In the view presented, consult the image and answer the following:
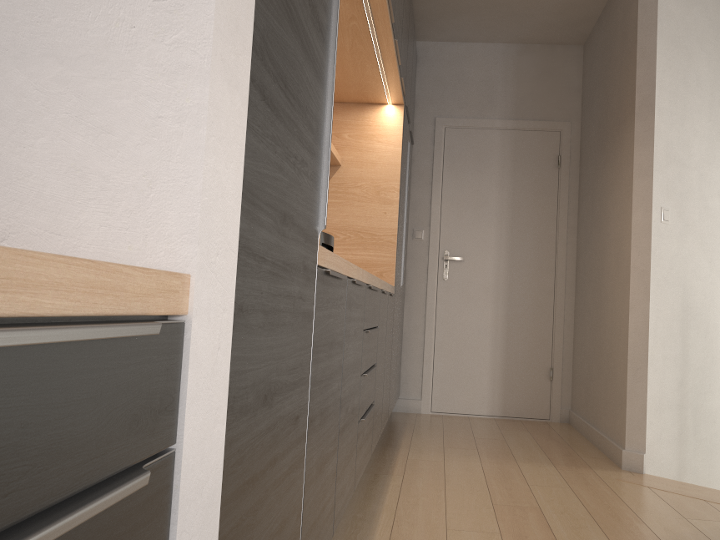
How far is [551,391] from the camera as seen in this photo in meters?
5.16

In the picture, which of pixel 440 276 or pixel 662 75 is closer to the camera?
pixel 662 75

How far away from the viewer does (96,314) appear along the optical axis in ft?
1.82

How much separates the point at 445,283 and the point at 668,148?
197cm

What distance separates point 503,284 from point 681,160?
1720mm

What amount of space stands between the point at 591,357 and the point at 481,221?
1.29 metres

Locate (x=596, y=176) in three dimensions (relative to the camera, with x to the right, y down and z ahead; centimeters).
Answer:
(149, -59, 463)

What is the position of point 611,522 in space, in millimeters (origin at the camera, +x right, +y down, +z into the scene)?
(910, 912, 2673)

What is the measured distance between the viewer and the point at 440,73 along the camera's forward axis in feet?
17.6

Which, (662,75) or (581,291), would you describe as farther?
(581,291)

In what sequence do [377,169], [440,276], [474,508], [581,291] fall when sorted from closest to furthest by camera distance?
[474,508]
[377,169]
[581,291]
[440,276]

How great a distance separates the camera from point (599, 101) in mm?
4621

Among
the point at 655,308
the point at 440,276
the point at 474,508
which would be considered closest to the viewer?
the point at 474,508

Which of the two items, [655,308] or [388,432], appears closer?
[655,308]

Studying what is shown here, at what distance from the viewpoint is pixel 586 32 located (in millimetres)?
5026

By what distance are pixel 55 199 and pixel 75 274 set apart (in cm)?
29

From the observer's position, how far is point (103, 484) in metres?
0.59

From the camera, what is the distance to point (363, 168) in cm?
415

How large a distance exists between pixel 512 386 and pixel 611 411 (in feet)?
4.15

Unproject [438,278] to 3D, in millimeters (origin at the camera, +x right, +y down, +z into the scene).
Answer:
(563, 59, 5290)

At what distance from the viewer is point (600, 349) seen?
429cm

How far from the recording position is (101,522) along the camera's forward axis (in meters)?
0.59

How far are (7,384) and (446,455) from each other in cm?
350
